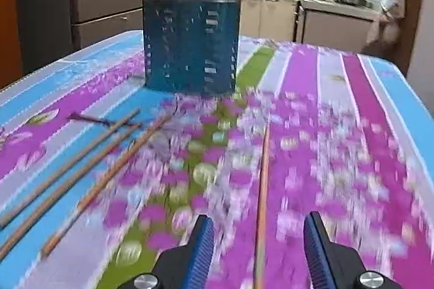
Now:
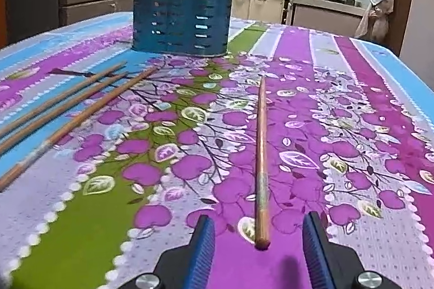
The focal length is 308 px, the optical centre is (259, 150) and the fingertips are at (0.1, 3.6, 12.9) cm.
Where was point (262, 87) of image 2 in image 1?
[266, 139]
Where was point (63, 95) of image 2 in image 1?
[85, 150]
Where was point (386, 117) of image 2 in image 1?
[381, 164]
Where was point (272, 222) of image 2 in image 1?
out of view
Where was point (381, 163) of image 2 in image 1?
[366, 221]
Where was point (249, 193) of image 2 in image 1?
[248, 261]
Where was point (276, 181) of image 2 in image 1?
[272, 248]
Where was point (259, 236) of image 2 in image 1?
out of view
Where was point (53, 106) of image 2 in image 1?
[78, 163]
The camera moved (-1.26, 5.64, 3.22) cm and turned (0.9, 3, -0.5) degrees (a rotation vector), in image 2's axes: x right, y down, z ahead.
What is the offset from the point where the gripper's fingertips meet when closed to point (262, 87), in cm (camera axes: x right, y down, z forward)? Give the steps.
Match in image 1: (266, 139)
Lens distortion: small
Without the rotation = (266, 139) rotated by (-0.9, -3, 0.5) degrees = (250, 144)
Parallax in y = 144 - 87 = 57 px
Pixels from centre = 144 - 150 = -6 px
Depth = (focal length * move down - pixels from centre * move ahead) / parallax = (308 * 5.64 - (-6) * 3.22) / 57 = (1737.12 - (-19.32)) / 57 = 1756.44 / 57 = 30.8 cm
Right of the camera = (x - centre x) * depth / focal length = (262 - 259) * 30.8 / 308 = 0.3 cm
Down from the camera = (y - centre y) * depth / focal length = (87 - 150) * 30.8 / 308 = -6.3 cm
From the fingertips = (right, down, depth) - fingertips = (0.3, -6.3, 30.8) - (0.1, 3.6, 12.9) = (0.2, -9.9, 17.9) cm
Between the fingers? no
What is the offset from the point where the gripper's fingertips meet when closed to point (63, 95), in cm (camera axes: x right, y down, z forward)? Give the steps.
Match in image 1: (85, 150)
Lens distortion: too large to triangulate
Estimated depth ≈ 24.6 cm
Right of the camera ≈ -18.6 cm
Down from the camera ≈ -5.2 cm
From the fingertips = (right, down, depth) - fingertips = (-18.6, -5.2, 24.6) - (0.1, 3.6, 12.9) = (-18.7, -8.8, 11.7) cm
Between the fingers? no
